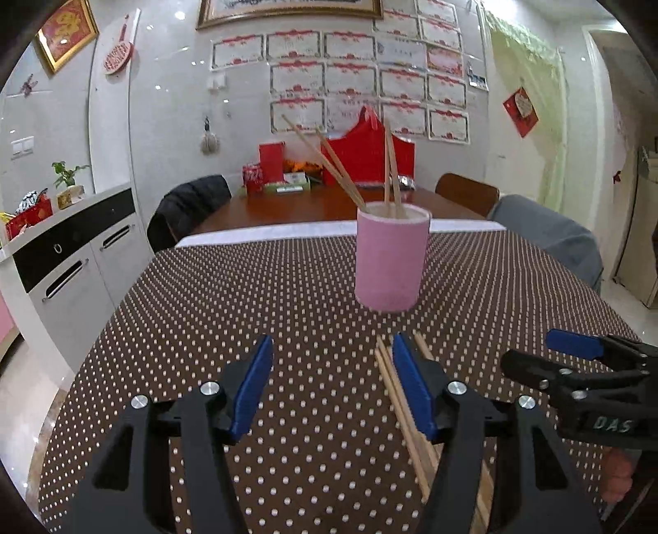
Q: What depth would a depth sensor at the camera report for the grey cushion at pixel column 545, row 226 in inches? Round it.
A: Approximately 20 inches
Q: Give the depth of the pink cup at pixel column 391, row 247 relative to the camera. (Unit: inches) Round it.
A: Approximately 10 inches
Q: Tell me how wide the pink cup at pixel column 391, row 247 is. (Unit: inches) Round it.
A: Approximately 3 inches
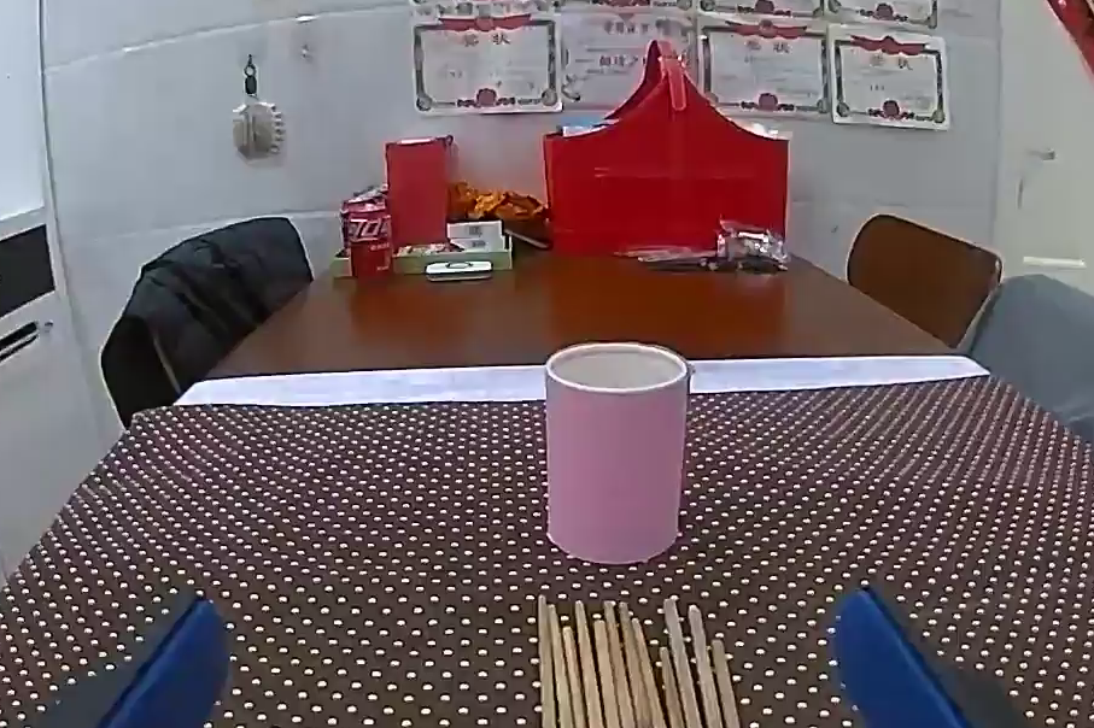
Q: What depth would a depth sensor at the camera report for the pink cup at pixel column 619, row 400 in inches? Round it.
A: Approximately 15 inches
